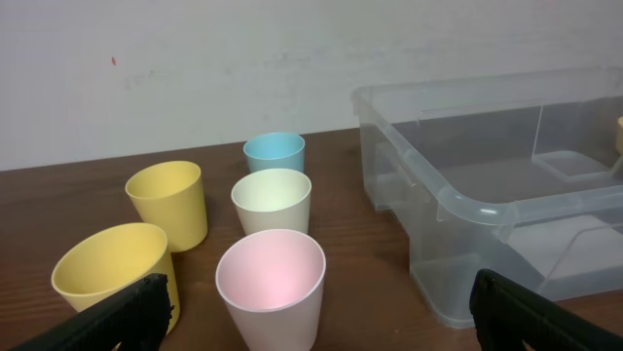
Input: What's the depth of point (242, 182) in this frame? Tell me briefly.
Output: 324 mm from the camera.
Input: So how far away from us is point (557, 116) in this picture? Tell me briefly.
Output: About 450 mm from the camera.
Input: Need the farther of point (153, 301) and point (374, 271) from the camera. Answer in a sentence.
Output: Point (374, 271) is deeper.
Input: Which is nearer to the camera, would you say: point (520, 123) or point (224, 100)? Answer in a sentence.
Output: It's point (520, 123).
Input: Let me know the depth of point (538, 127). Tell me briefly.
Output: 455 mm, roughly.
